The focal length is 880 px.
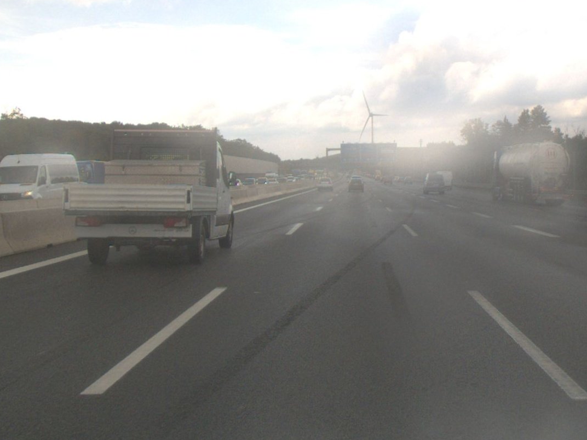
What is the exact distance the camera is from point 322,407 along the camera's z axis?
6064 millimetres

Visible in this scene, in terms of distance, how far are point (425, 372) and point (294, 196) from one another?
2726 inches

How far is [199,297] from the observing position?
11.4m

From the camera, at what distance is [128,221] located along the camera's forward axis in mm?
12914

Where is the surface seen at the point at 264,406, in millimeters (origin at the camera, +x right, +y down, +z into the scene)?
(-187, 1191, 6044)

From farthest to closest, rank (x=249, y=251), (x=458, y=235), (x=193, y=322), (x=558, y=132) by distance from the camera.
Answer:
1. (x=558, y=132)
2. (x=458, y=235)
3. (x=249, y=251)
4. (x=193, y=322)

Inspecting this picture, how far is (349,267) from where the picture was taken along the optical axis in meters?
15.3

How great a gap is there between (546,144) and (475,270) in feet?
127

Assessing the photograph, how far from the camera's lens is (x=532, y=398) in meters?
6.20

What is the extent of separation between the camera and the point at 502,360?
296 inches

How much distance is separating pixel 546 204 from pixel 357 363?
47.0 metres

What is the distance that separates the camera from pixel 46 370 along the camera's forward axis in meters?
7.44

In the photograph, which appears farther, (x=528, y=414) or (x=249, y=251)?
(x=249, y=251)

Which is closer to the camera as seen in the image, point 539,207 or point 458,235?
point 458,235

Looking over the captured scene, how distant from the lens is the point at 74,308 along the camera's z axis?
10878 millimetres

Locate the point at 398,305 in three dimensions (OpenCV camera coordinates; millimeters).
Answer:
(1308, 1016, 11023)

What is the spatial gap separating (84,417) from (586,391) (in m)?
3.52

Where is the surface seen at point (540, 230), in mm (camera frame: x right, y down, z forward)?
(7538, 306, 26547)

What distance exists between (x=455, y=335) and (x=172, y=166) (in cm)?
738

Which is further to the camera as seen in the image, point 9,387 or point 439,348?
point 439,348

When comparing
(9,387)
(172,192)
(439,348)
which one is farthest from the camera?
(172,192)

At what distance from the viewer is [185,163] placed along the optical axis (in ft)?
49.7

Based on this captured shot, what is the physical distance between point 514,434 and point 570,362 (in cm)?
216
